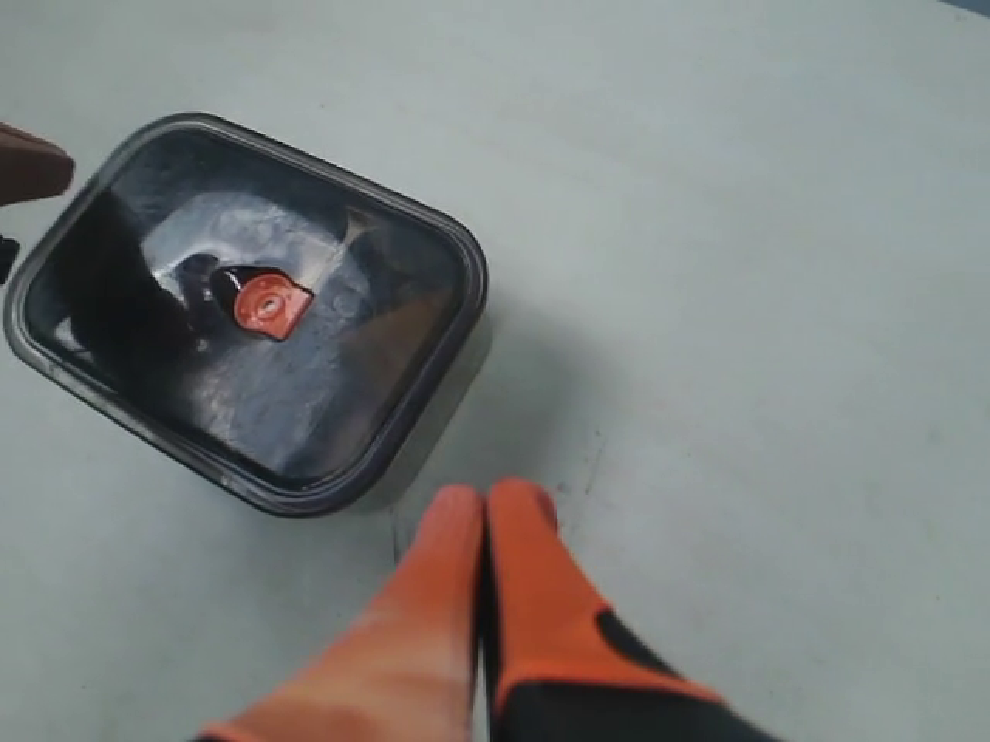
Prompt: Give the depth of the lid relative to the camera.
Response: 14.0 in.

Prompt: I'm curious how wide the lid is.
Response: 6.0 in.

